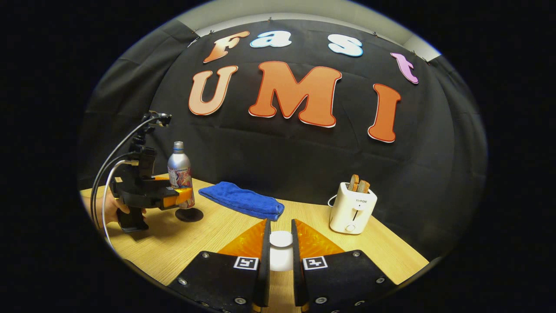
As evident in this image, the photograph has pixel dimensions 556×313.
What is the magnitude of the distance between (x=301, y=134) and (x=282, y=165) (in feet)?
0.573

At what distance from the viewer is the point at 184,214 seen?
34.7 cm

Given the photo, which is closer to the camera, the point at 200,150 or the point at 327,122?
the point at 327,122

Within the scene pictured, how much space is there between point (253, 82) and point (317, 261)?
26.86 inches

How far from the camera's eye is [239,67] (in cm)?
53.0

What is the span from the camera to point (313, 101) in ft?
1.660

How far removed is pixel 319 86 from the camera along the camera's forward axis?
48.5cm

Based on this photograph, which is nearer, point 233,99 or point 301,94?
point 301,94

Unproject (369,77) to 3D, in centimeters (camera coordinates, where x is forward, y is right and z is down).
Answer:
(41.4, 40.1, -41.7)

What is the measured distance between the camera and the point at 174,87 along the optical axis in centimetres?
55.4

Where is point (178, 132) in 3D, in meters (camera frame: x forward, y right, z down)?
(0.603, -0.547, -0.170)

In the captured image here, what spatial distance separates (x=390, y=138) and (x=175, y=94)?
115.6cm

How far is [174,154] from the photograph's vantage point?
286 millimetres

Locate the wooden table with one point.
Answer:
[382, 252]

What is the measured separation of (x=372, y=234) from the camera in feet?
1.110

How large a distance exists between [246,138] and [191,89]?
475 millimetres

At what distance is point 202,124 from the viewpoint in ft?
2.011
